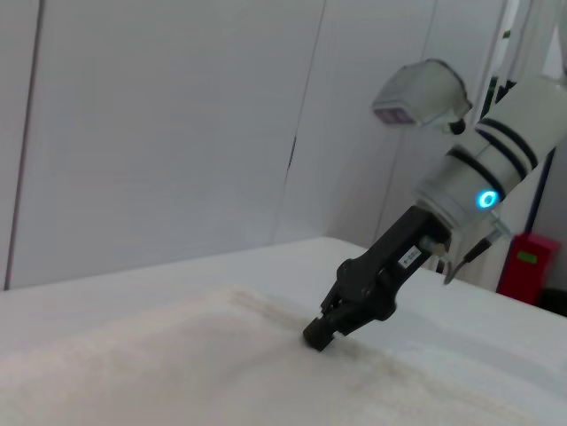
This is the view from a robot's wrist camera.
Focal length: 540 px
Does this frame include the cloth? Return a boolean.
true
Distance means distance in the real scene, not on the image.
How far do you reckon point <528, 210> is from point <315, 37>?
2499mm
Of point <397, 328> and point <563, 302>, which has the smaller depth?
point <397, 328>
Point to the grey wall.
<159, 133>
